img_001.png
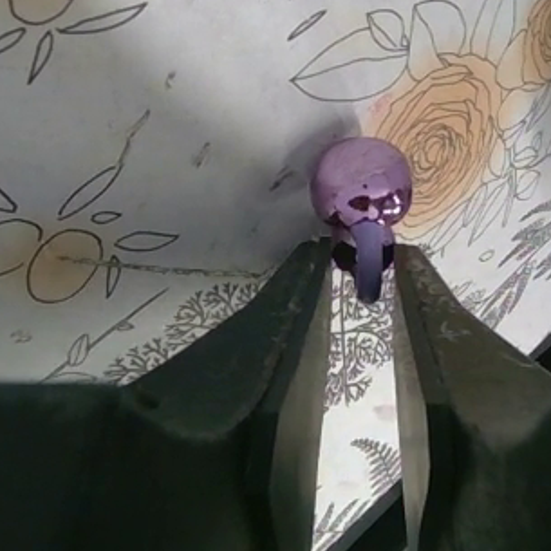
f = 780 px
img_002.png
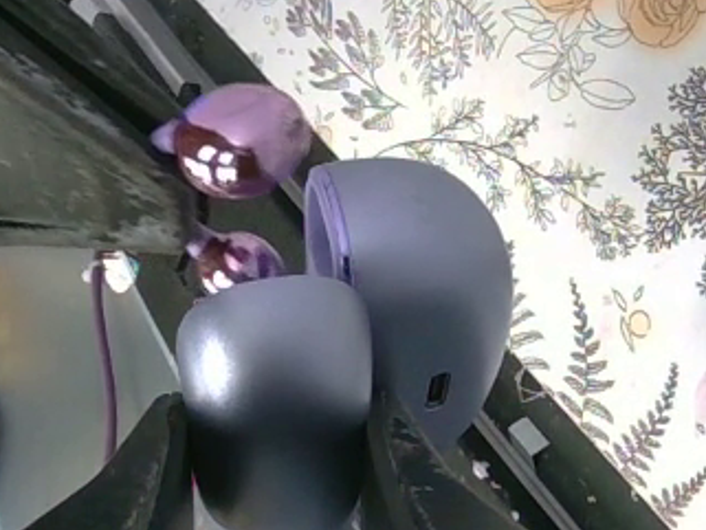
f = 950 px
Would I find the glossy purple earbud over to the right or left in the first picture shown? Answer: right
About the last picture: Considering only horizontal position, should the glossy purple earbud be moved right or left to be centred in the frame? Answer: right
